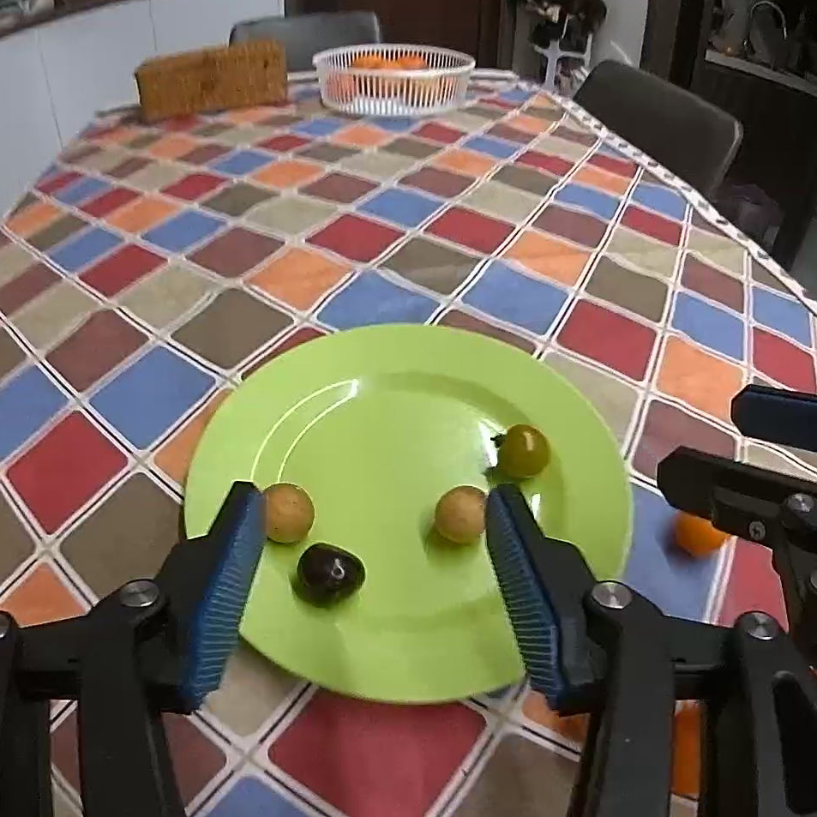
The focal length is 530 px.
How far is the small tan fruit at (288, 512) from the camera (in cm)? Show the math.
Actual span ≈ 2.7 cm
Endpoints: (287, 483), (290, 542)
Apparent span = √((290 − 287)² + (542 − 483)²) = 59 px
Distance from the camera = focal length × actual span ÷ apparent span = 530 × 2.7 ÷ 59 = 24.3 cm
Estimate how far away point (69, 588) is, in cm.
21.5
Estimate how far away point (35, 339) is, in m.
0.36
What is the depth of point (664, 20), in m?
1.35
